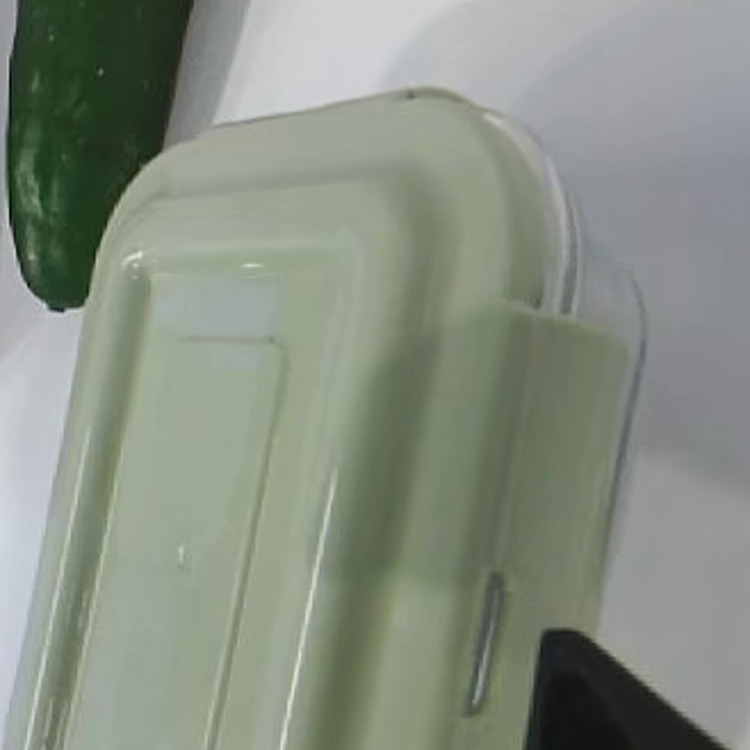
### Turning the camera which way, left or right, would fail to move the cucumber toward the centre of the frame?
right

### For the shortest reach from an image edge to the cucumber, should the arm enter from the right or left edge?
left

